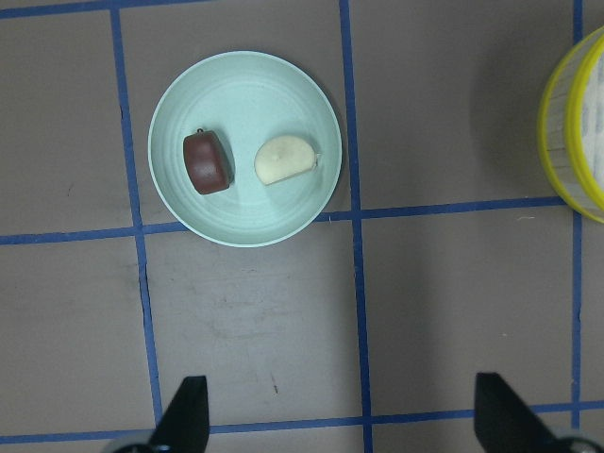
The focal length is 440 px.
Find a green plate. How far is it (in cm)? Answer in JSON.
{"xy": [252, 98], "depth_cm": 46.6}
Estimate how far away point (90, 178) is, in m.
0.481
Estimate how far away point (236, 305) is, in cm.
49.5
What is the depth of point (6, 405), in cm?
51.2
